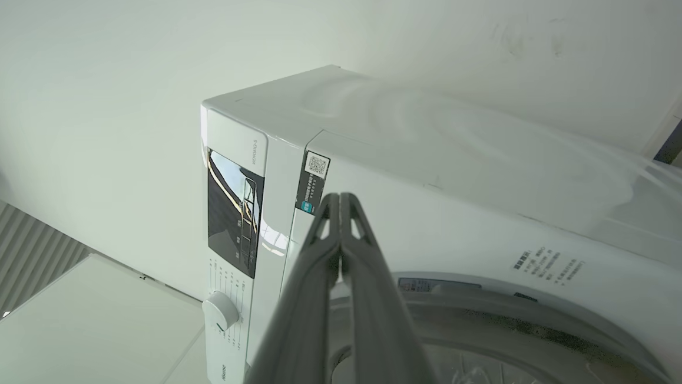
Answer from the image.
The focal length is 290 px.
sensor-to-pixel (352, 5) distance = 742 mm
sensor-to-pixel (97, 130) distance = 1241 mm
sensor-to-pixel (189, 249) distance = 1434 mm
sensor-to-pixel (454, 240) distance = 266 mm
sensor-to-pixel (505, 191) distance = 284 mm
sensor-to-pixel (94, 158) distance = 1332 mm
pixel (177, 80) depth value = 1008 mm
